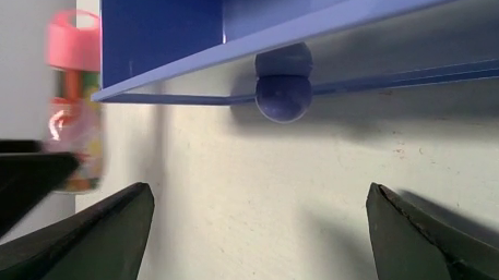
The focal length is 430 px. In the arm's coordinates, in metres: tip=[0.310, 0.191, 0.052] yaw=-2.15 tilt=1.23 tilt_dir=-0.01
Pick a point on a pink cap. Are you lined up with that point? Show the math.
Pink cap: pixel (72, 45)
Where the gripper would land if it went straight down: (349, 190)
Offset right in the image ≈ -0.203 m
Offset up in the image ≈ 0.093 m
Image right, in the arm's axes = (cos(yaw), sin(yaw)) = (cos(-2.15), sin(-2.15)) = (-0.547, -0.837)
Image up, in the arm's axes = (-sin(yaw), cos(yaw)) = (0.837, -0.547)
Move = offset right × image right + offset up × image up = -0.203 × (-0.547, -0.837) + 0.093 × (0.837, -0.547) = (0.189, 0.119) m
Goal = tip + move = (0.310, 0.191) + (0.189, 0.119) = (0.499, 0.310) m
Distance to move = √(0.189² + 0.119²) = 0.223 m
Lined up (within 0.02 m)? 0.223 ≥ 0.02, so no
